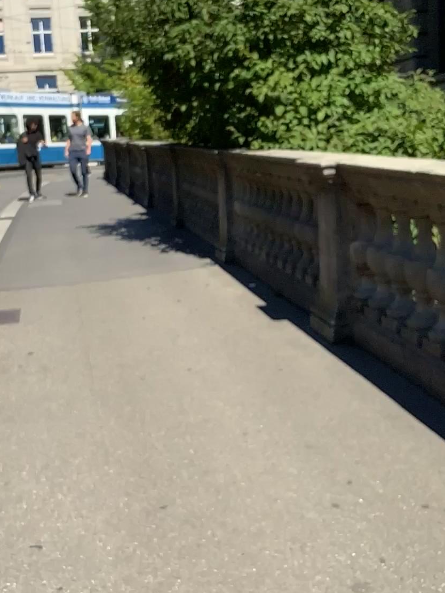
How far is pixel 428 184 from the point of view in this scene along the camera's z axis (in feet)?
12.5

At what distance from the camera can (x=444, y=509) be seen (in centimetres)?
294

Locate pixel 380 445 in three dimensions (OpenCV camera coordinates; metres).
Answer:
(0.63, 0.60, 3.50)

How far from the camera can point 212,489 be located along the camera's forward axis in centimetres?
322

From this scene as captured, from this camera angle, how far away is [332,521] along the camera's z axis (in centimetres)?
291

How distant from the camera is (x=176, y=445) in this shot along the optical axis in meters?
3.65

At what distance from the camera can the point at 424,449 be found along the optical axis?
344 cm

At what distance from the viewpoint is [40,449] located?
369 cm

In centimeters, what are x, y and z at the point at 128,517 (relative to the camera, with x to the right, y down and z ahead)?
(-33, 78, 304)

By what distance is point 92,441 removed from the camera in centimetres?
375

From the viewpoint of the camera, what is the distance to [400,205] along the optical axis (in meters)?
4.12
